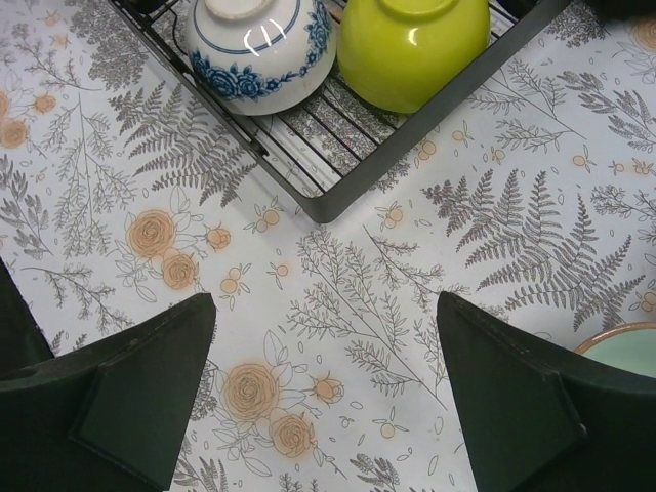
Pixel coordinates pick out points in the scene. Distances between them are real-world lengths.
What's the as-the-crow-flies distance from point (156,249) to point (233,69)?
The segment joining point (156,249) and point (233,69) has a length of 148 mm.

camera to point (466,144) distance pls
From the lens, point (466,144) is about 304 mm away.

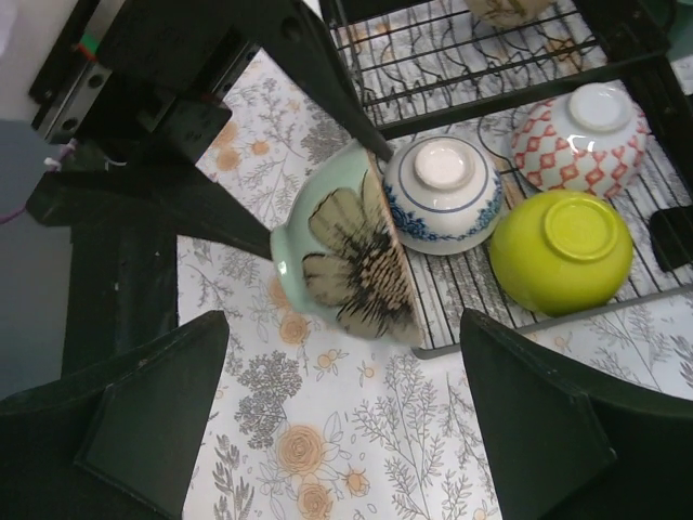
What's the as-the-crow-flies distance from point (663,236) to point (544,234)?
The segment joining point (663,236) and point (544,234) has a length of 151 mm.

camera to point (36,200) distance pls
From the lens, point (36,200) is about 156 mm away.

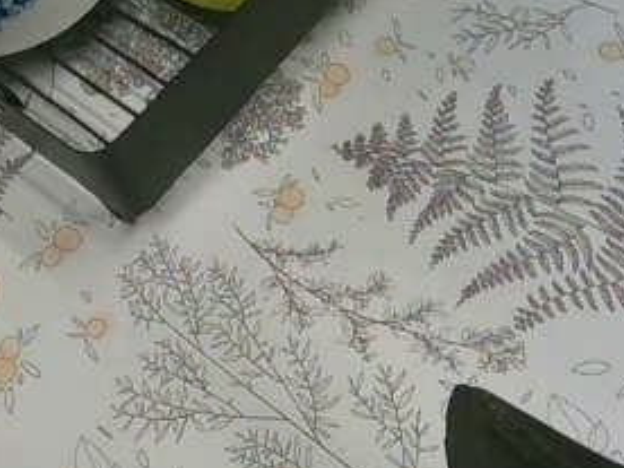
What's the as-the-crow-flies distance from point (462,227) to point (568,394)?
The segment joining point (462,227) and point (568,394) has a length of 73 mm.

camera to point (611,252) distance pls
From the lens, point (611,252) is about 337 mm away.

